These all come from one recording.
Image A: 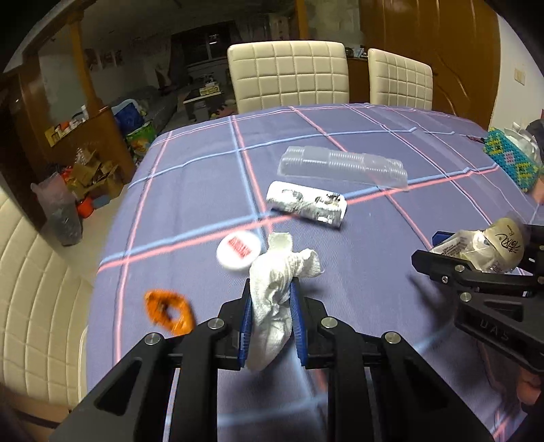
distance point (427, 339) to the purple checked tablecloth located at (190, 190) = 0.302m
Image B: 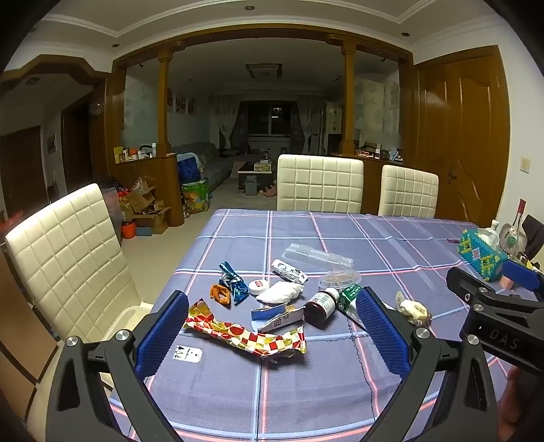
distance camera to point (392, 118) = 1.963m
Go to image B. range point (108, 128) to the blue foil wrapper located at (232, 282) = 2.739m
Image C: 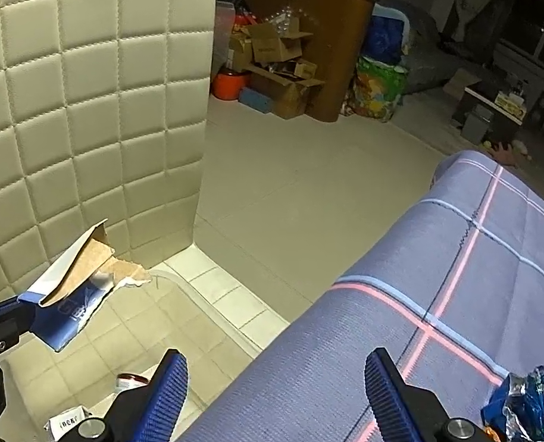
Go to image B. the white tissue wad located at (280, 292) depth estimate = 0.364m
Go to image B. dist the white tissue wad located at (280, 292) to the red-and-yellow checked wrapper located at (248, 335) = 0.107m
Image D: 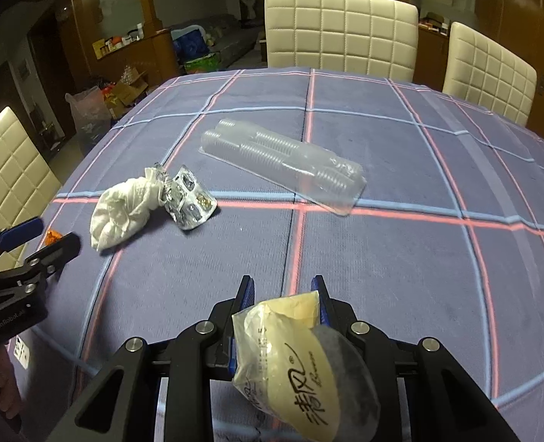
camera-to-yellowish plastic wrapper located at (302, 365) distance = 0.056m
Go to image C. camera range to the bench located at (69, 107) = 0.340m
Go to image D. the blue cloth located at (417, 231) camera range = 0.163m
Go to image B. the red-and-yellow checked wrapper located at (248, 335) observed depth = 0.280m
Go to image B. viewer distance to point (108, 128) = 1.739m
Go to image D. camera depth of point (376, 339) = 0.068m
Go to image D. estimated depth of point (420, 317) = 0.123m
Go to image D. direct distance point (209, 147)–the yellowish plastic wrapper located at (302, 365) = 0.225m
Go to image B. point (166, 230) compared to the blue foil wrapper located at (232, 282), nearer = the blue foil wrapper located at (232, 282)
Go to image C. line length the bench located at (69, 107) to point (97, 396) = 0.363m
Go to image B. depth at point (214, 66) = 2.902m
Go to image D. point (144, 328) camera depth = 0.133m
